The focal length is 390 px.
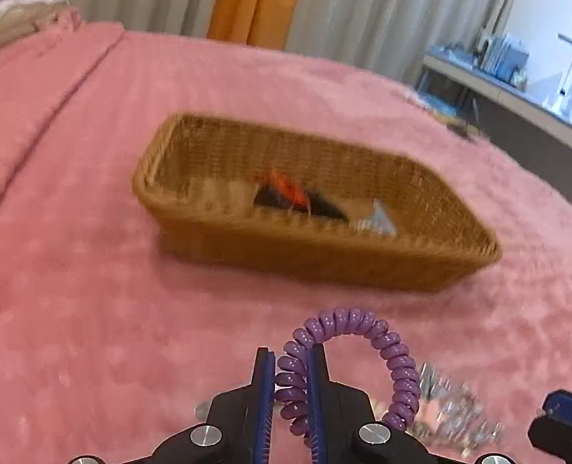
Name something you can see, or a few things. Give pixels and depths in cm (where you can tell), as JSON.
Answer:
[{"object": "purple coil bracelet", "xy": [357, 344]}, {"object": "wicker basket", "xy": [446, 248], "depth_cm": 26.8}]

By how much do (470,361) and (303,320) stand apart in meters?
0.131

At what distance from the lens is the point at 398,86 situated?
1422 mm

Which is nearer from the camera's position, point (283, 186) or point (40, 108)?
point (283, 186)

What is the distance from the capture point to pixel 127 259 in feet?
0.856

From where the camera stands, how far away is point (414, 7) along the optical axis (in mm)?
1955

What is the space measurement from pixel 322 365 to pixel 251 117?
0.533m

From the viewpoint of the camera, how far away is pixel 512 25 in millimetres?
2017

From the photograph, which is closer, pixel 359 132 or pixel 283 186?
pixel 283 186

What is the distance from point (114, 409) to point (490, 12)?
2.828 m

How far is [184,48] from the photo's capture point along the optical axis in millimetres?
1041

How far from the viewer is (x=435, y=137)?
833 millimetres

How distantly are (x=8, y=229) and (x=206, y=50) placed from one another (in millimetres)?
978

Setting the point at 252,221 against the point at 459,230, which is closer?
the point at 252,221

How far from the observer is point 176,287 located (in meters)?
0.251

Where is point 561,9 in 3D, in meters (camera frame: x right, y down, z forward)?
(1.625, -1.384, 1.648)

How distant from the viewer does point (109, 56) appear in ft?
2.620

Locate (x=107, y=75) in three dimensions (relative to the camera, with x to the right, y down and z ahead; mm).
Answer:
(-335, -301, 649)
